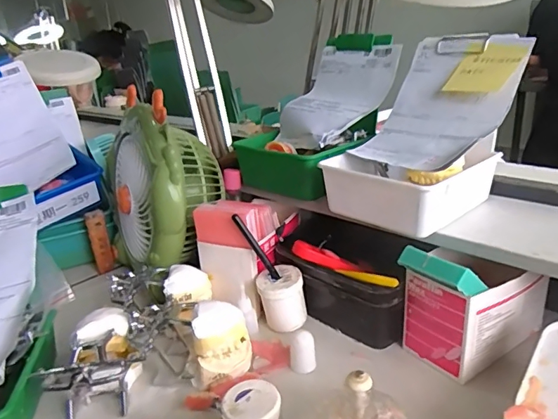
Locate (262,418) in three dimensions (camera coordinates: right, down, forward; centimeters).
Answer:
(-1.4, 17.5, 39.0)

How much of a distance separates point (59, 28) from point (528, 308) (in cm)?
182.5

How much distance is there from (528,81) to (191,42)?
169.9 cm

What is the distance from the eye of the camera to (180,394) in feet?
1.592

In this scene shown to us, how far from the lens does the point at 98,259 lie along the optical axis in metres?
0.742

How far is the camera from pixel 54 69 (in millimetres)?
1120

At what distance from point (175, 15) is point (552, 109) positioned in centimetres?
178.7

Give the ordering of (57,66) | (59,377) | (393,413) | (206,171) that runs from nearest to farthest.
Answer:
(393,413), (59,377), (206,171), (57,66)

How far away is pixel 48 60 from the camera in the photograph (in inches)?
44.45

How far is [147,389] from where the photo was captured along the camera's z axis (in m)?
0.500

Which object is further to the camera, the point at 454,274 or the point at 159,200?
the point at 159,200

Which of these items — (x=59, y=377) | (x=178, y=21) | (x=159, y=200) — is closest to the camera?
(x=59, y=377)

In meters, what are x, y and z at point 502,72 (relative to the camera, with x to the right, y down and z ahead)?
(0.250, -0.153, 0.520)

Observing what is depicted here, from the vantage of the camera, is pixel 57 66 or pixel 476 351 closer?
pixel 476 351

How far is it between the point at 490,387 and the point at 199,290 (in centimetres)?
34.1

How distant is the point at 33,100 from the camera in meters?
0.760

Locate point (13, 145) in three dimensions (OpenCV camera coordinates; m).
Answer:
(-0.431, -0.104, 0.748)

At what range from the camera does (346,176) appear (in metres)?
0.530

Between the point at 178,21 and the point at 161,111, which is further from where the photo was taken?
the point at 178,21

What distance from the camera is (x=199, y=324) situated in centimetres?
48.4

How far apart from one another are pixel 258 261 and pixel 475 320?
265 millimetres

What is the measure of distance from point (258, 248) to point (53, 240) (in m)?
0.359

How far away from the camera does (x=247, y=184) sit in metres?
0.700
